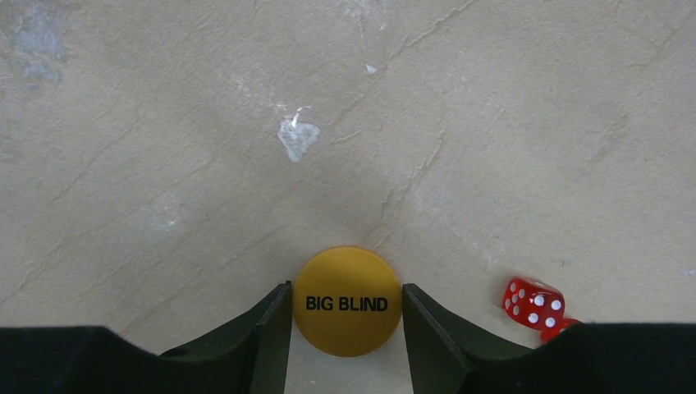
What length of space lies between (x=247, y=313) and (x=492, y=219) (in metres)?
0.11

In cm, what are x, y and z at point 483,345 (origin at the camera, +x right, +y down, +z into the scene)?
(2.7, 3.0, 7.4)

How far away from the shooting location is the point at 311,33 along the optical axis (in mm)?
146

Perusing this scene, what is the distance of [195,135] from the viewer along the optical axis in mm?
149

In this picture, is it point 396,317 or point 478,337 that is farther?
point 396,317

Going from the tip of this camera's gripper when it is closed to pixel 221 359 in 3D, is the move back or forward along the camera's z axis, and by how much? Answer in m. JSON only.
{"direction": "back", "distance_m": 0.084}

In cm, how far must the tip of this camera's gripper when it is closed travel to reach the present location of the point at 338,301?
0.7

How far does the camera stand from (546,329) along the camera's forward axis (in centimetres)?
14.6

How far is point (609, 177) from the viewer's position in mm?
158

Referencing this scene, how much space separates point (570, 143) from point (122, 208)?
0.645ft

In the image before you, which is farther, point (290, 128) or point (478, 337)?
point (290, 128)

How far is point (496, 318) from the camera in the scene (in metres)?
0.16

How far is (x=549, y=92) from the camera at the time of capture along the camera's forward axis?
15.2cm

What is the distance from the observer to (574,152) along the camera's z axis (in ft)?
0.51

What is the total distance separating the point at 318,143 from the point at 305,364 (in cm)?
10.0

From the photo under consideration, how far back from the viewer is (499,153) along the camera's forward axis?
6.08 inches

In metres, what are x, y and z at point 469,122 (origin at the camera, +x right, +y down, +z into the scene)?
(0.049, -0.034, 0.152)

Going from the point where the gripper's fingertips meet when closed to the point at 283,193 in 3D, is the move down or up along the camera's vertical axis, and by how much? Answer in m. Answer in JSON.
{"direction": "up", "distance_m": 0.039}

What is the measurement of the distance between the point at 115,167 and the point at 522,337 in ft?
0.64

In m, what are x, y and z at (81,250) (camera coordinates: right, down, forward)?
(-0.118, 0.021, 0.153)

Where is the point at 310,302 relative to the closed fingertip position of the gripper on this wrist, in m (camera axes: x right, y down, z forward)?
(-0.016, 0.006, 0.001)

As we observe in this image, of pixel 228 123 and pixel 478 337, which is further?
pixel 228 123

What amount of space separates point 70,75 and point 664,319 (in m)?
0.28

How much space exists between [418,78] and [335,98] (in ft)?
0.12

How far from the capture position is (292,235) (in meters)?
0.15
